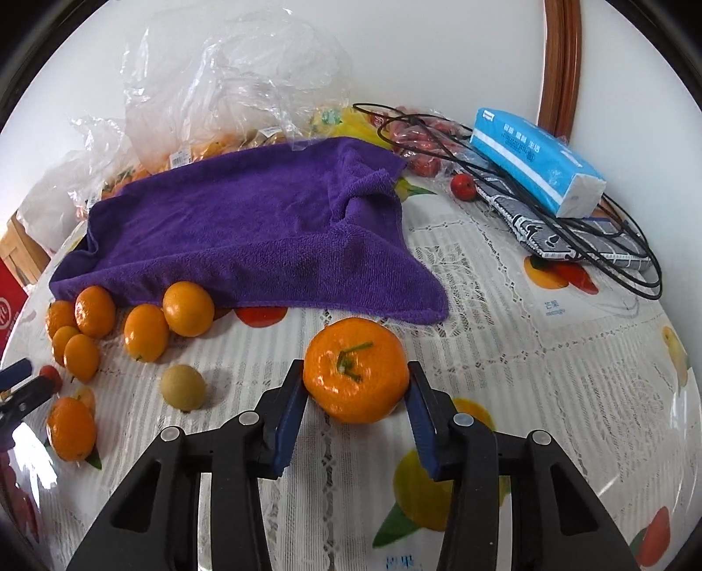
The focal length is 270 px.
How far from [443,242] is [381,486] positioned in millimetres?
166

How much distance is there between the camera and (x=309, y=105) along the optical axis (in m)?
0.276

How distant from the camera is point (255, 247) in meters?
0.139

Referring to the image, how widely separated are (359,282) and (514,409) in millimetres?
106

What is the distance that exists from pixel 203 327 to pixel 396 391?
4.50 inches

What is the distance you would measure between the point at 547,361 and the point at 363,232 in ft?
0.420

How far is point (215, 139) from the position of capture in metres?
0.307

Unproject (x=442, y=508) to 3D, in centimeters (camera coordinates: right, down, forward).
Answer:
(3.6, 8.6, 8.2)

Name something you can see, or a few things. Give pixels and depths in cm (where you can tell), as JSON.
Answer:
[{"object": "lace-covered tabletop", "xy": [505, 308]}, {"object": "large stemmed tangerine", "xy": [356, 369], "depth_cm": 9.1}, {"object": "blue tissue pack", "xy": [535, 167], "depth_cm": 19.8}, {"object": "purple towel", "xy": [263, 229], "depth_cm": 20.6}]

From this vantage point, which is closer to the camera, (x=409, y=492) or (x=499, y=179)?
(x=409, y=492)

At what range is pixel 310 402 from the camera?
120 millimetres

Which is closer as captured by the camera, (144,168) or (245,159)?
(245,159)

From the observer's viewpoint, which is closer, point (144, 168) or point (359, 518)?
point (359, 518)

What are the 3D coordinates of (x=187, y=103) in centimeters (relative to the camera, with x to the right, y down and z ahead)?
(-22.5, -26.0, 23.5)

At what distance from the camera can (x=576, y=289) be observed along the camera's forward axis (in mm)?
155

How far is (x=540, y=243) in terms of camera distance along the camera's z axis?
164mm

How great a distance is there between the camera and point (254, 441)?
6.8 centimetres

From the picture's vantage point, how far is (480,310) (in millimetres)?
151
